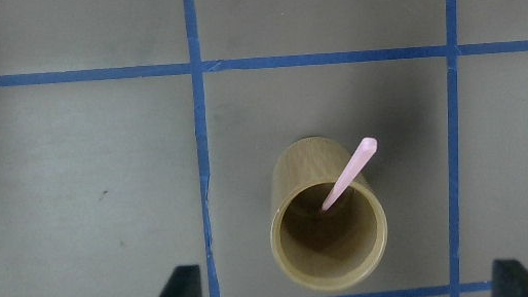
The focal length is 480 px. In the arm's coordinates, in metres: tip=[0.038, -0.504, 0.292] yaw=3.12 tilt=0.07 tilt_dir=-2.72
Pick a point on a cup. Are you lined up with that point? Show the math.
Cup: pixel (328, 251)
Going straight down, the gripper lands at: (303, 141)
Offset right in the picture ≈ 0.015 m
Offset up in the picture ≈ -0.081 m
Picture right, in the arm's axes = (cos(yaw), sin(yaw)) = (cos(3.12), sin(3.12)) = (-1.000, 0.022)
Picture up, in the arm's axes = (-sin(yaw), cos(yaw)) = (-0.022, -1.000)
Move = offset right × picture right + offset up × picture up = 0.015 × (-1.000, 0.022) + (-0.081) × (-0.022, -1.000) = (-0.013, 0.081) m
Goal = tip + move = (0.038, -0.504) + (-0.013, 0.081) = (0.025, -0.423) m
Length of the move = √((-0.013)² + 0.081²) = 0.082 m
Lined up (within 0.02 m)? 0.082 ≥ 0.02, so no
